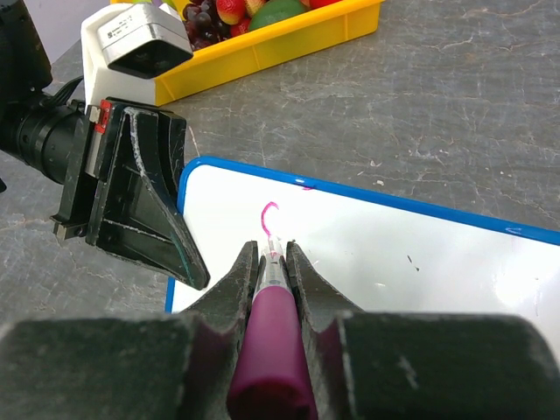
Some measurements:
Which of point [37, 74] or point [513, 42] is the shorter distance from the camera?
Point [37, 74].
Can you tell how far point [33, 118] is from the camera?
234 mm.
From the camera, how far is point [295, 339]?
70 mm.
